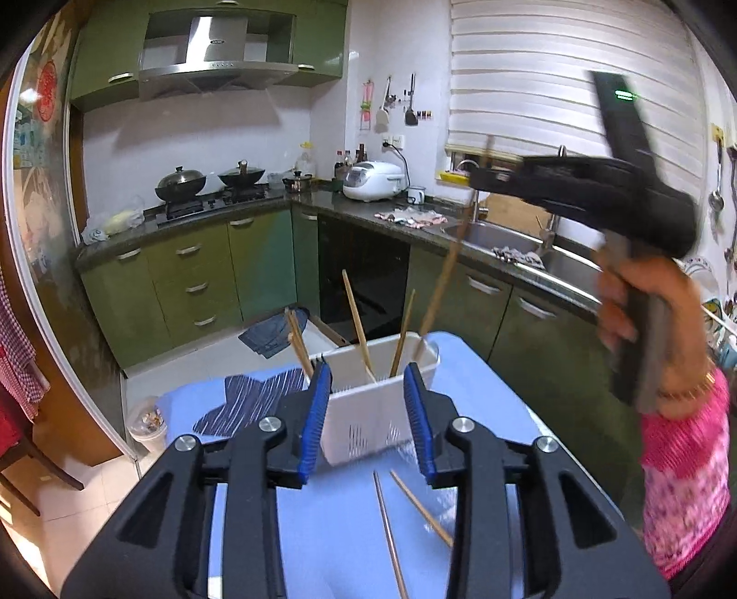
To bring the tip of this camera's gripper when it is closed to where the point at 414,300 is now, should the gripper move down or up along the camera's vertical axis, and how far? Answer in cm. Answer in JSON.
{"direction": "up", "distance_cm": 4.2}

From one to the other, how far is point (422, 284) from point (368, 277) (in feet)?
0.99

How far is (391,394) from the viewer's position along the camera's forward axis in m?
0.29

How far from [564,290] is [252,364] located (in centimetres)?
151.3

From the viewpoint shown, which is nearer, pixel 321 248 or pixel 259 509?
pixel 259 509

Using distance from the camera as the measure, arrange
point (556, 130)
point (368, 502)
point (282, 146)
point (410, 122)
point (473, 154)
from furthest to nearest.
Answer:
point (282, 146), point (410, 122), point (473, 154), point (556, 130), point (368, 502)

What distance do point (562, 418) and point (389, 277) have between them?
85.4 cm

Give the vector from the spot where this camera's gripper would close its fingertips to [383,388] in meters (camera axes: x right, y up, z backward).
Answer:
(0.017, -0.051, -0.145)

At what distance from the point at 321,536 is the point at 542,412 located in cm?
83.7

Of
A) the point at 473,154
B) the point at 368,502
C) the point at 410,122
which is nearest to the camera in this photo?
the point at 368,502

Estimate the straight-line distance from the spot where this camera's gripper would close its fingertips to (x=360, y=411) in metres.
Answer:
0.17

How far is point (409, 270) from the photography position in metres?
1.05

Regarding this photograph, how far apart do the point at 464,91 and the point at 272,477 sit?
67.14 inches

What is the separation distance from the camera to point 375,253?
1162 mm

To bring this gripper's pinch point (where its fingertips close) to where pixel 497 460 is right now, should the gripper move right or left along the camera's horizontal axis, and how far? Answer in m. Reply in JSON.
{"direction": "right", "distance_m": 0.034}

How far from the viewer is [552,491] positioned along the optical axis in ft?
0.15

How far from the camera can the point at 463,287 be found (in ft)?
2.91

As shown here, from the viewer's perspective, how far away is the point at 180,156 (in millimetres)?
1380

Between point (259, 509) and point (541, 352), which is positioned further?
point (541, 352)

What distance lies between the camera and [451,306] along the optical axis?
3.135 ft

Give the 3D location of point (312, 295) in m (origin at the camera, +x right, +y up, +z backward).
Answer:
(-0.332, 0.046, -1.727)

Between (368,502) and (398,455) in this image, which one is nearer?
(368,502)

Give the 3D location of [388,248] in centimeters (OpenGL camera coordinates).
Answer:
(8.6, 21.3, -109.2)

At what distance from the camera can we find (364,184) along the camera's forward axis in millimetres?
1359

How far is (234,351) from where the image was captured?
1568mm

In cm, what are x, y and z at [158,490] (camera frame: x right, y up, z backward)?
(-5.3, -4.8, -4.5)

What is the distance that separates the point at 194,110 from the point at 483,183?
200.0cm
